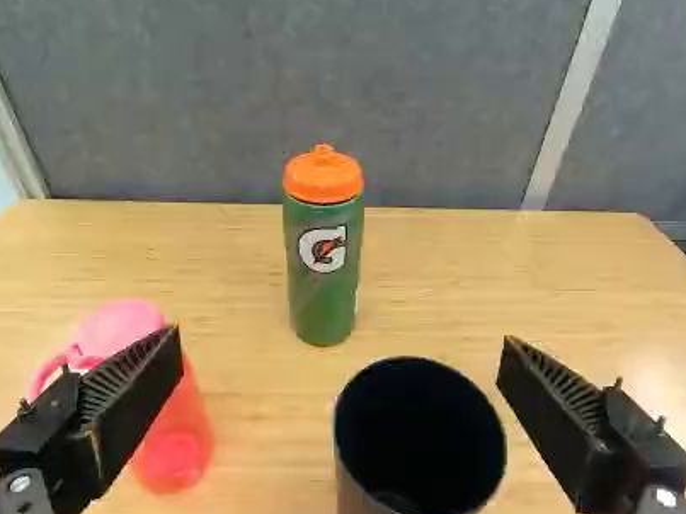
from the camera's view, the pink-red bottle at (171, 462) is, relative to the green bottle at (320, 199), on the left.
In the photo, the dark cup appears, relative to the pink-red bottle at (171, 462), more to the right.
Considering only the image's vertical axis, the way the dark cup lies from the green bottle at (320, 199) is down.
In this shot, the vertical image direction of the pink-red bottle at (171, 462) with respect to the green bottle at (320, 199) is down.
